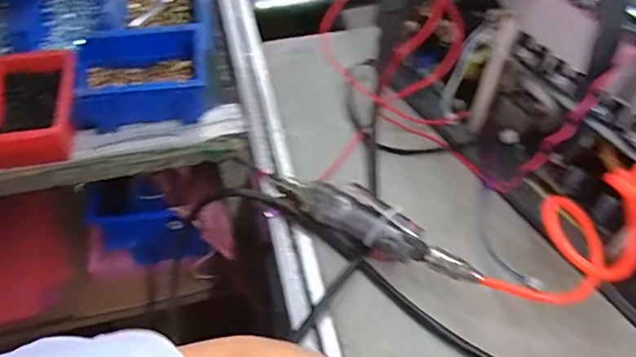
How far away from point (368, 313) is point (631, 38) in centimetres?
34.0

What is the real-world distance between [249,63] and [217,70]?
0.206 feet

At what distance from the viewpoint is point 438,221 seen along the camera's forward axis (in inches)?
23.18

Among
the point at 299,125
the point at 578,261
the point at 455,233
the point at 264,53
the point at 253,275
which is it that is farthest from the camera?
the point at 253,275

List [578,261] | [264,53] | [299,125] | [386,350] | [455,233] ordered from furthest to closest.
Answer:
[264,53]
[299,125]
[455,233]
[386,350]
[578,261]

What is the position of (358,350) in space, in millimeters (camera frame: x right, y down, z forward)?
(40, 168, 507)

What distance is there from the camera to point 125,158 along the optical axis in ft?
1.999

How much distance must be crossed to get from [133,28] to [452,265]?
18.44 inches

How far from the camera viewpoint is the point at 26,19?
68.1 centimetres

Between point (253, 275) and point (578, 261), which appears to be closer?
point (578, 261)

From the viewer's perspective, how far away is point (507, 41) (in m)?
0.558

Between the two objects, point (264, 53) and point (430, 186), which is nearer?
point (430, 186)

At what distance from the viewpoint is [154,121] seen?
0.653 m

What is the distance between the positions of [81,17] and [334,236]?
1.534ft

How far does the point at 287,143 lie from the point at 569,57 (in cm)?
33.4

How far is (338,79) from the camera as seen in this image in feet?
2.270

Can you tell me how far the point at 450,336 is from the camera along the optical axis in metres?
0.515

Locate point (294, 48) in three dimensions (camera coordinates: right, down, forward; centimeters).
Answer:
(-3.4, -18.8, 74.9)

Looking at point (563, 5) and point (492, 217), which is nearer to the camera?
point (563, 5)

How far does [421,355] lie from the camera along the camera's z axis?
51.2 cm

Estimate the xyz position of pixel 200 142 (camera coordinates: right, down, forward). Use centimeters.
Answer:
(-14.1, -4.3, 62.0)

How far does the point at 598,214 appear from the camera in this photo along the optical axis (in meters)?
0.547

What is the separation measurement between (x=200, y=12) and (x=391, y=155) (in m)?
0.311
